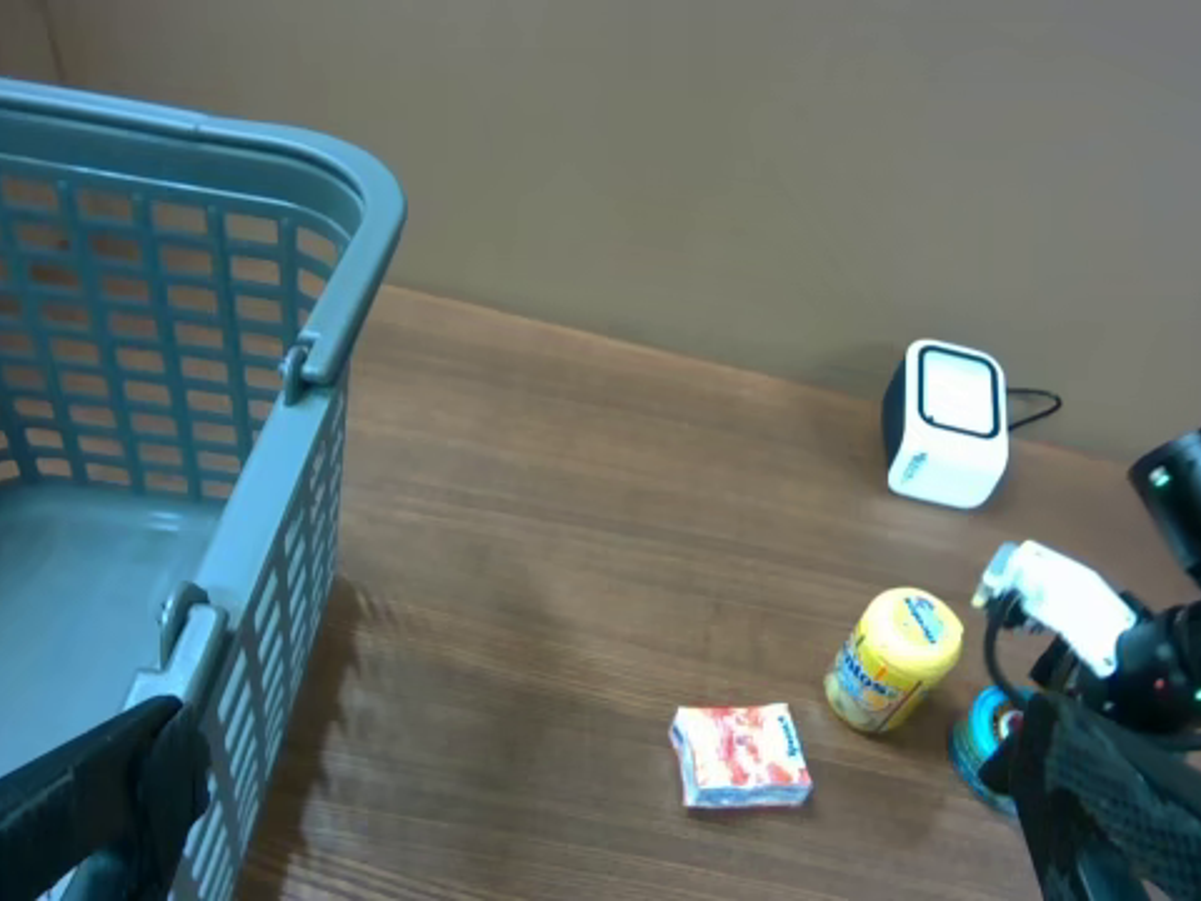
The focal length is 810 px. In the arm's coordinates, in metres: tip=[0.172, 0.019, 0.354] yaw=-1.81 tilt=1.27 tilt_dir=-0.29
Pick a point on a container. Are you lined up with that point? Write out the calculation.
Container: at (98, 259)
Going straight down, the gripper lands: below the picture
Gap right in the picture: about -0.232 m
Gap up in the picture: about 0.314 m
Picture right, in the arm's axes = (cos(yaw), sin(yaw)) = (cos(-1.81), sin(-1.81)) = (-0.237, -0.972)
Picture up, in the arm's axes = (-sin(yaw), cos(yaw)) = (0.972, -0.237)
Move = gap right * picture right + gap up * picture up = -0.232 * (-0.237, -0.972) + 0.314 * (0.972, -0.237) = (0.360, 0.151) m
Goal = tip + move = (0.172, 0.019) + (0.360, 0.151) = (0.532, 0.170) m
Distance to move = sqrt(0.360^2 + 0.151^2) = 0.390 m
Lined up (within 0.02 m)? 0.390 >= 0.02, so no
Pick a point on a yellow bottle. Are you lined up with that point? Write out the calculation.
Yellow bottle: at (894, 661)
Going straight down, the gripper lands: below the picture
Gap right in the picture: about 0.220 m
Gap up in the picture: about 0.210 m
Picture right, in the arm's axes = (cos(yaw), sin(yaw)) = (cos(-1.81), sin(-1.81)) = (-0.237, -0.972)
Picture up, in the arm's axes = (-sin(yaw), cos(yaw)) = (0.972, -0.237)
Move = gap right * picture right + gap up * picture up = 0.220 * (-0.237, -0.972) + 0.210 * (0.972, -0.237) = (0.152, -0.264) m
Goal = tip + move = (0.172, 0.019) + (0.152, -0.264) = (0.324, -0.245) m
Distance to move = sqrt(0.152^2 + (-0.264)^2) = 0.305 m
Lined up (within 0.02 m)? 0.305 >= 0.02, so no
